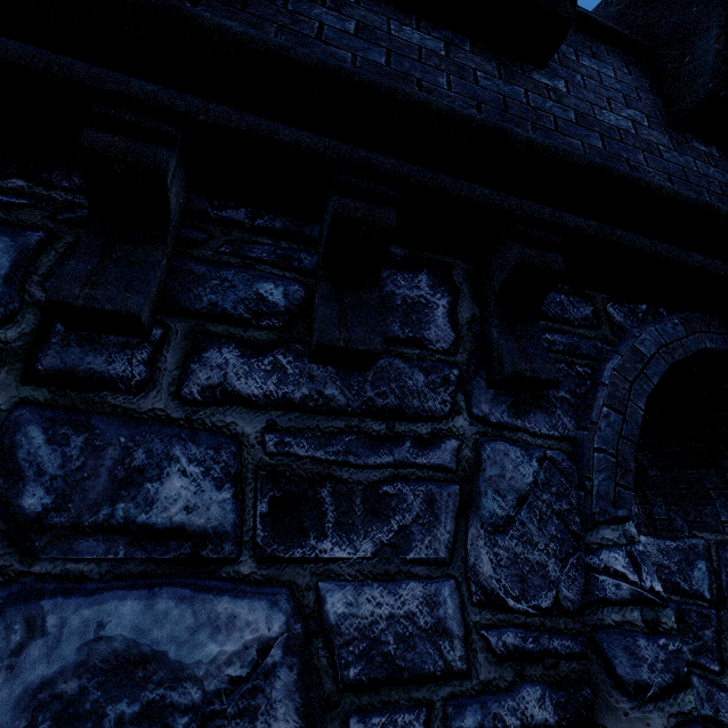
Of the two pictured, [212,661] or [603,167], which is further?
[603,167]

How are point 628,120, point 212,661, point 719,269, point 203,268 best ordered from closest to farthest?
point 212,661 < point 203,268 < point 719,269 < point 628,120

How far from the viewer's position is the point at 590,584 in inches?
69.5

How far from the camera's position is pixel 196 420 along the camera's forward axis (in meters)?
1.52

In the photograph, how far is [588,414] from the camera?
2.13m

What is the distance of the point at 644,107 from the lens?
2752 millimetres

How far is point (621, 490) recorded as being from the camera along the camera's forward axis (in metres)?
1.98

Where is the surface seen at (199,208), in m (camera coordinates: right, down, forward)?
(-0.84, -0.79, 1.86)

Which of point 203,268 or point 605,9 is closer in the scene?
point 203,268

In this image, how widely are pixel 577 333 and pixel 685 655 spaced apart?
13.9 feet

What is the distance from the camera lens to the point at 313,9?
6.30 feet

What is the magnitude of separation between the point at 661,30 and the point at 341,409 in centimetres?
409

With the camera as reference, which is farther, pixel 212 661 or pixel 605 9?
pixel 605 9

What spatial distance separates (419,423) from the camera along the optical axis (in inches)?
71.7

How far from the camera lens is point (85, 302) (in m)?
1.36

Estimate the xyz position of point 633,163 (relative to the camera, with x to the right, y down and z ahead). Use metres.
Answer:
(1.77, -1.31, 2.40)

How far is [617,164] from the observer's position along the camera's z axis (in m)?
2.33

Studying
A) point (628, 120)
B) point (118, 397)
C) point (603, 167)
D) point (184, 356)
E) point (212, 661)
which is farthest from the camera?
point (628, 120)

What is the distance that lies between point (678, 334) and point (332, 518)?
270cm

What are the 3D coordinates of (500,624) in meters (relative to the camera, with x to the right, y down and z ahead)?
(0.60, 1.15, 1.60)

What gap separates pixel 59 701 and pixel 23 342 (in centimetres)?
123

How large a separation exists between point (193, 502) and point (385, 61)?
2.36 meters

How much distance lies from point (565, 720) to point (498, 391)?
145cm
